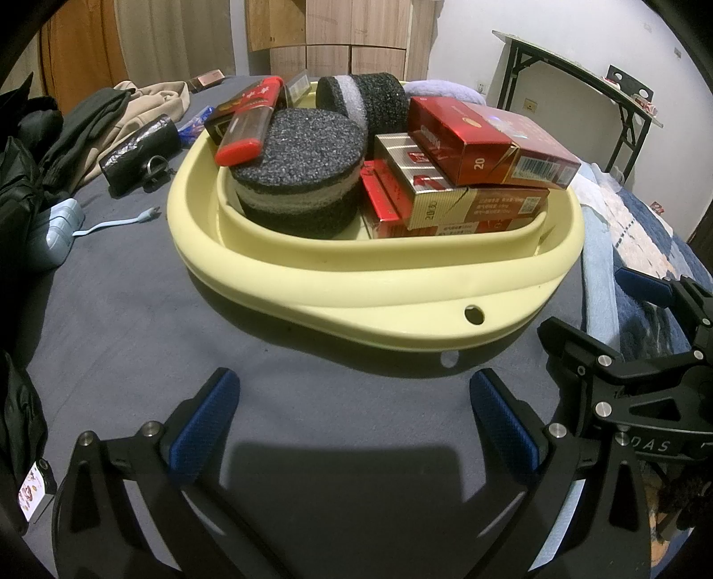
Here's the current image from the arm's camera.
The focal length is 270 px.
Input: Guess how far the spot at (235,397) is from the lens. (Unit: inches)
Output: 3.7 in.
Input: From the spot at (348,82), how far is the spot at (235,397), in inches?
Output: 6.6 in.
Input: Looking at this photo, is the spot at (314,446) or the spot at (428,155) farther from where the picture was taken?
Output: The spot at (428,155).
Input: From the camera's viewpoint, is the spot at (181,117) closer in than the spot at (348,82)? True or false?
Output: False.
